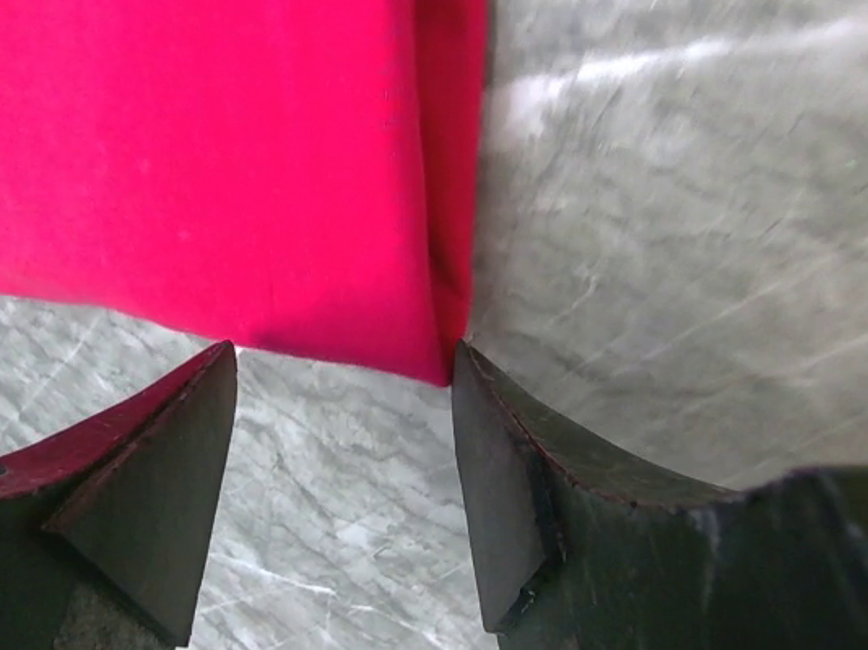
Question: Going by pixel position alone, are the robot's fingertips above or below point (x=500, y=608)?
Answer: above

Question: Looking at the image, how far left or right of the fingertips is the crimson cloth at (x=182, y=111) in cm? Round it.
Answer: 4 centimetres to the left

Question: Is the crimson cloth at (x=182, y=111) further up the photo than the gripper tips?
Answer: yes

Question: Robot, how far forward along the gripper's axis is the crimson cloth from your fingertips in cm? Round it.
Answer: about 5 centimetres

